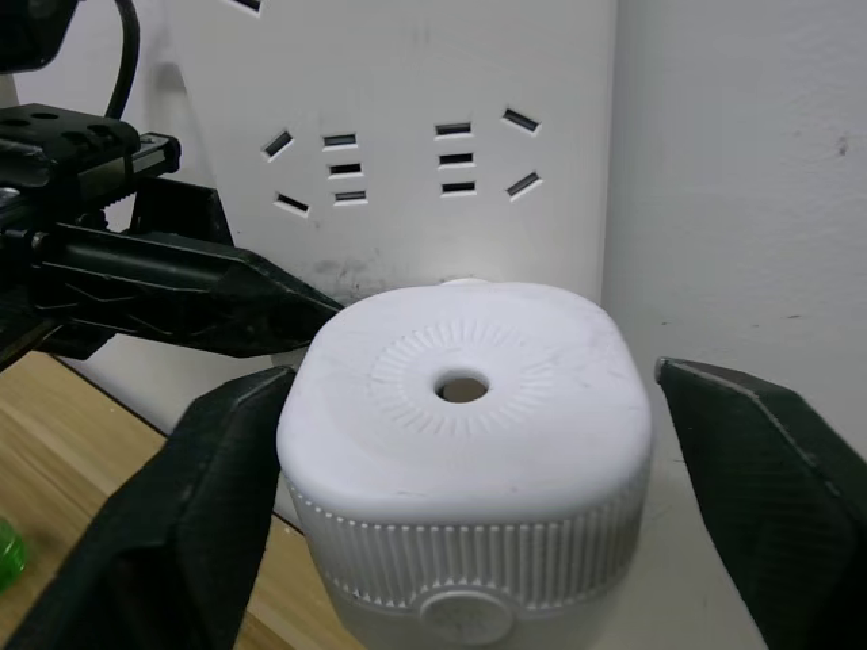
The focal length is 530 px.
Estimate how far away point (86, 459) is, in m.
0.38
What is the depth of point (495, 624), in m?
0.07
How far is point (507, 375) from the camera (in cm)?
8.5
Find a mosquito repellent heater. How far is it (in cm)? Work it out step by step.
Pixel: (461, 446)
Edge pixels: (281, 464), (650, 464)
Size in the image = 650 - 281 = 369 px
Actual size ≈ 5.2 cm
Depth = focal length * actual size / size in the image = 530 * 5.2 / 369 = 7.5 cm
